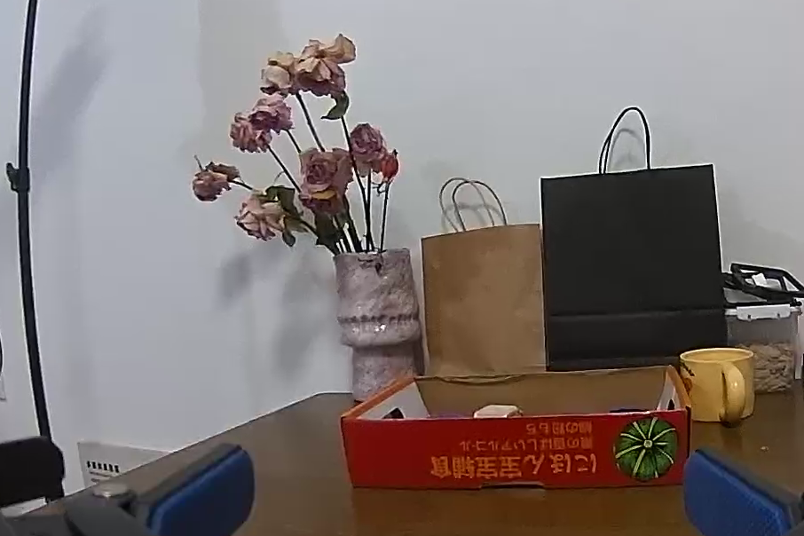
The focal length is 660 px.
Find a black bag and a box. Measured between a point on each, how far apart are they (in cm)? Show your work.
Black bag: pixel (629, 241), depth ~ 89.3 cm
Box: pixel (619, 425), depth ~ 55.9 cm
Offset across the image ~ 20.7 cm
Depth offset = 89.3 - 55.9 = 33.4 cm
Total distance = sqrt(offset across the image**2 + depth offset**2) = sqrt(20.7**2 + 33.4**2) = 39.3 cm
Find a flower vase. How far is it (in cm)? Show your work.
Pixel: (378, 310)
Edge pixels: (341, 328), (419, 317)
Size in the image = sqrt((419 - 341)**2 + (328 - 317)**2) = 79 px
Real size ~ 12.3 cm
Depth = focal length * real size / size in the image = 660 * 12.3 / 79 = 102.8 cm
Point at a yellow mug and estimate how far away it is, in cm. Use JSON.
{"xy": [718, 374], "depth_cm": 73.4}
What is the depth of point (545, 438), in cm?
57.4
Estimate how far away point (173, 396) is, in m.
1.30
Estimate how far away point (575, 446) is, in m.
0.57
